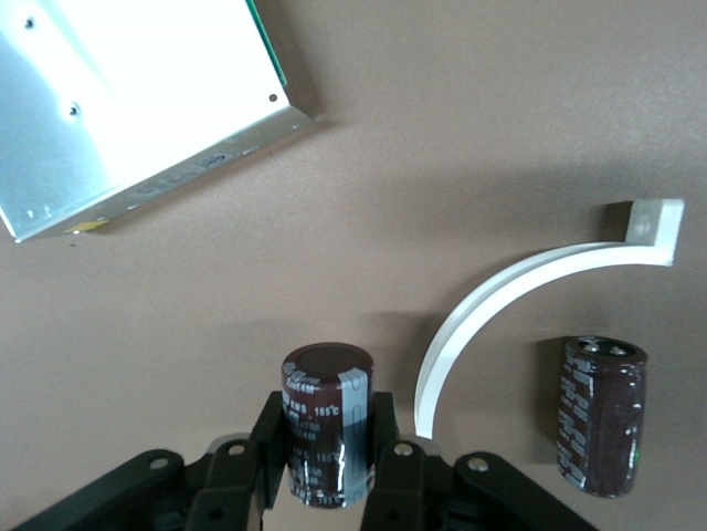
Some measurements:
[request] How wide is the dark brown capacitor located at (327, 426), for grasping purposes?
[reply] 2.5 cm
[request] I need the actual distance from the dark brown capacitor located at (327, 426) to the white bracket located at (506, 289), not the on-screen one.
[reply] roughly 8.9 cm
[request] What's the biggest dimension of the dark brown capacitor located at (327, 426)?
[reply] Best guess, 5.1 cm.
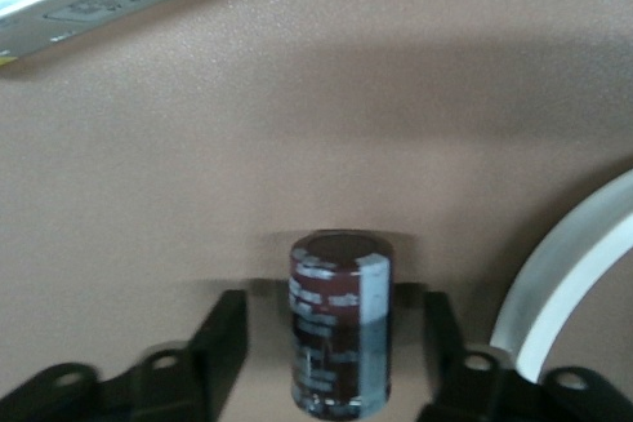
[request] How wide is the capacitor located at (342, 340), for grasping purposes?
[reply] 2.6 cm
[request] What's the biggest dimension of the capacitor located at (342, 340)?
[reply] Best guess, 5.0 cm.
